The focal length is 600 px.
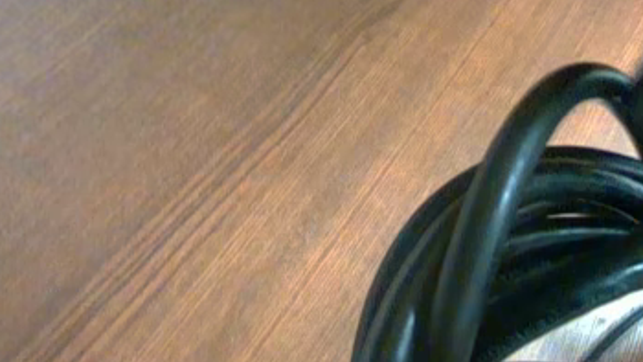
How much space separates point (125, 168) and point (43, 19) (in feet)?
0.532

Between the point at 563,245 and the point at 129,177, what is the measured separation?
35.5cm

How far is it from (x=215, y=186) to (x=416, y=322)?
33.5 cm

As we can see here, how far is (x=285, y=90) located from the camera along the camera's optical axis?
0.449 metres

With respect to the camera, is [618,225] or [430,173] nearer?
[618,225]

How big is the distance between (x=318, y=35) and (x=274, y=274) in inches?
8.18

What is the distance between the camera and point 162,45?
0.474 m

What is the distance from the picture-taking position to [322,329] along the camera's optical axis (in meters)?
0.345

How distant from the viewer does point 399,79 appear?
0.456 meters

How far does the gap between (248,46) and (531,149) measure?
0.412 meters

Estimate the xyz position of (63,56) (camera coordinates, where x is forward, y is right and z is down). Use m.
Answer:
(0.468, -0.186, -0.091)

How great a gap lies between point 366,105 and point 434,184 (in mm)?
82

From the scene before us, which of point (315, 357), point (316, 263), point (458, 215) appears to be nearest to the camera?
point (458, 215)

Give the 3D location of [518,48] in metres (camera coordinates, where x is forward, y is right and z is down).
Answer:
(0.476, 0.161, -0.108)

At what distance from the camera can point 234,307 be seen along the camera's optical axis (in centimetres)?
35.4

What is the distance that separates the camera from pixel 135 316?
35.2cm

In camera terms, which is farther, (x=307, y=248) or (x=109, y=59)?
(x=109, y=59)

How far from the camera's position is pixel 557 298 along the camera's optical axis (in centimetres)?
8.4

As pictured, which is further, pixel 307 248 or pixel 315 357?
pixel 307 248

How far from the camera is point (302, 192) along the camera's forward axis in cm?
39.9

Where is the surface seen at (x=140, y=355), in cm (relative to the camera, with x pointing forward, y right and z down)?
(33.9, -9.8, 9.7)

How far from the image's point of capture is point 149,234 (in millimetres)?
382

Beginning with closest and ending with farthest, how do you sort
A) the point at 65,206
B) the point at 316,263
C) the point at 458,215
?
the point at 458,215 → the point at 316,263 → the point at 65,206
